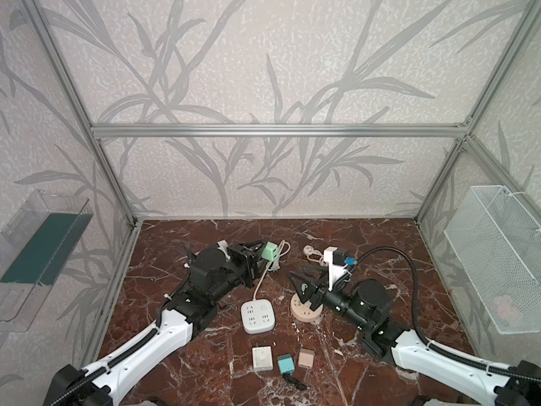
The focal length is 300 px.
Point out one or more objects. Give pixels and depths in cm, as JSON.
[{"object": "white square power strip", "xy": [258, 315], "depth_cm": 93.5}, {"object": "pink plug adapter", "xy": [306, 358], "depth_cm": 85.7}, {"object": "white square plug adapter", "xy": [262, 357], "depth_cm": 85.3}, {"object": "white wire mesh basket", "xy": [532, 293], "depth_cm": 62.2}, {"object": "teal plug adapter black cord", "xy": [285, 362], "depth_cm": 85.4}]
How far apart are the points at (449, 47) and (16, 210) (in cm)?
117.2
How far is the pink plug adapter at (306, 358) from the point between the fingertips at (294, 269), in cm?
29.1
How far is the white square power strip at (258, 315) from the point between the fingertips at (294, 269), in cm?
26.5
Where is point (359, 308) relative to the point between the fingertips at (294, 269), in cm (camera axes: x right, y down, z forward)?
11.7, 6.7, -13.8
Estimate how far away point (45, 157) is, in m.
0.798
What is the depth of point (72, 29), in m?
0.768
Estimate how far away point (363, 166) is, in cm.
110.4
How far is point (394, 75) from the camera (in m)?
0.868
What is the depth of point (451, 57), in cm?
83.2
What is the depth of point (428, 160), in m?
1.080
